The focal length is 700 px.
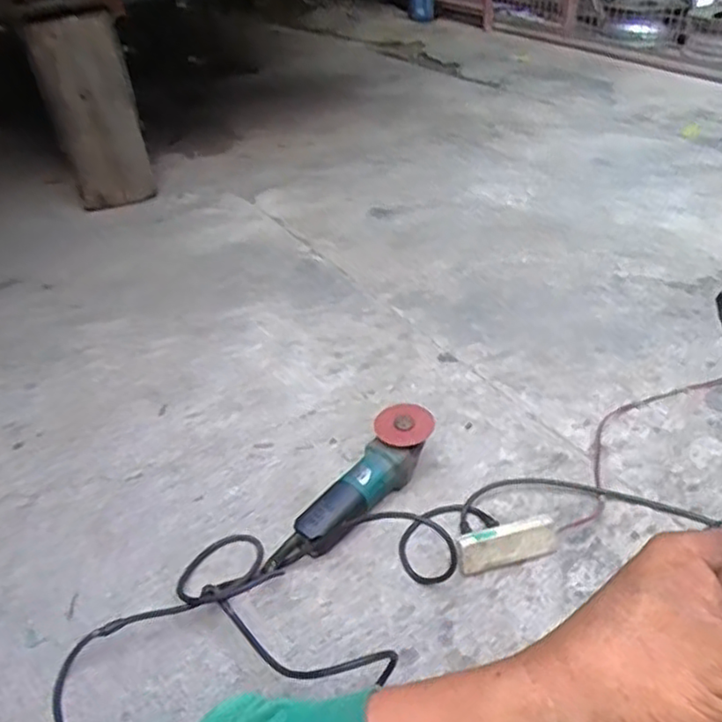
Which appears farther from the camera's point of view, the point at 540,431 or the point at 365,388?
the point at 365,388

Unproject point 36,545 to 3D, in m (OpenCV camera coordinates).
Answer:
(-0.476, 0.270, 1.019)

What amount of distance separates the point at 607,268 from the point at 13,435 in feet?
4.224

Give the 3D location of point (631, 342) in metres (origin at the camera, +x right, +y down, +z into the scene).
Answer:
(0.524, -0.037, 1.346)

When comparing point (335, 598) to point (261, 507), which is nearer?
point (335, 598)

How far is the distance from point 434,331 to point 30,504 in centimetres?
80.9

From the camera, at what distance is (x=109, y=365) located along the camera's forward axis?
1388 millimetres

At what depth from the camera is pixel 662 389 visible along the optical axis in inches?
48.53

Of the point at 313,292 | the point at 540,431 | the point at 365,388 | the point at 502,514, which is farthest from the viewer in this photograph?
the point at 313,292

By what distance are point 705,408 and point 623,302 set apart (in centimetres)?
37.1

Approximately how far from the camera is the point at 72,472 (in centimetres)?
113.9

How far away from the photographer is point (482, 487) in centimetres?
104.9

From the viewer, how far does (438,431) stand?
1.169 m

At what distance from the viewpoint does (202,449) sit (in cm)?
116.6

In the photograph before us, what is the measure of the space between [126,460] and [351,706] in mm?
941

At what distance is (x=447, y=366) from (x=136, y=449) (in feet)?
1.916

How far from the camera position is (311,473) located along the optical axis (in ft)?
3.645

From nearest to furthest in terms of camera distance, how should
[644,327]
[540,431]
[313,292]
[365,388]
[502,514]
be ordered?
1. [502,514]
2. [540,431]
3. [365,388]
4. [644,327]
5. [313,292]

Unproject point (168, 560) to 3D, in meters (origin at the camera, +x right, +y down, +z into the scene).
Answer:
(-0.270, 0.279, 0.974)

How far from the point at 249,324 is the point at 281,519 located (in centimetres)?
53.6

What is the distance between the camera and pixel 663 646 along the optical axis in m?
0.254

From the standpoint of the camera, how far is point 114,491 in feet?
3.598

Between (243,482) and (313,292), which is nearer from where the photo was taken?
(243,482)
